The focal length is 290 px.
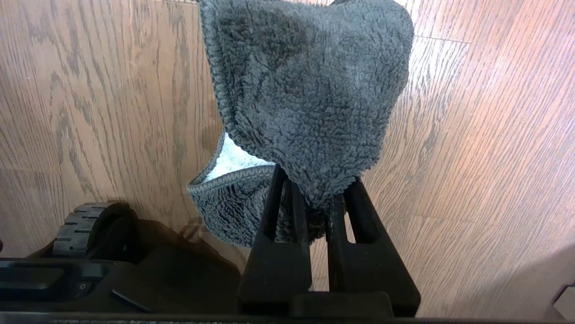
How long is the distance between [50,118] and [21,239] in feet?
0.856

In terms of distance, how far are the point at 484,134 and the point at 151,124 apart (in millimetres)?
503

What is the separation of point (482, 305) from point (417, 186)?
308 mm

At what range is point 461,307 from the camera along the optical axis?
22.03 inches

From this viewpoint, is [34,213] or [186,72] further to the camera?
[34,213]

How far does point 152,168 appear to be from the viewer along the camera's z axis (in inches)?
18.37

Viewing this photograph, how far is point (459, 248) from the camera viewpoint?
1.668ft

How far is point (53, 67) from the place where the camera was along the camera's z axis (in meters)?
0.411

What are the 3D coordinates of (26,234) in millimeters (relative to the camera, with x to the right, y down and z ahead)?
(-480, 133, 525)

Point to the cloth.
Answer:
(309, 90)

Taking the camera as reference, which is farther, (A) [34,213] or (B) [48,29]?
(A) [34,213]

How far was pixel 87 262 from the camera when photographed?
361 millimetres

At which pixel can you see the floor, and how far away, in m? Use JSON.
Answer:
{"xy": [90, 90], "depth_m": 0.422}

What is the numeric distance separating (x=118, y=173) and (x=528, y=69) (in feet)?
2.070

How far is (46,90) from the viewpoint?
42.3 centimetres

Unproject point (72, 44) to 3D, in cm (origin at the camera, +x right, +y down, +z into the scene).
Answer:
(-29.9, -16.2, 39.7)

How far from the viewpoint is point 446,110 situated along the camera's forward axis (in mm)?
419

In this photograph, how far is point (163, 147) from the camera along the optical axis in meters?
0.452
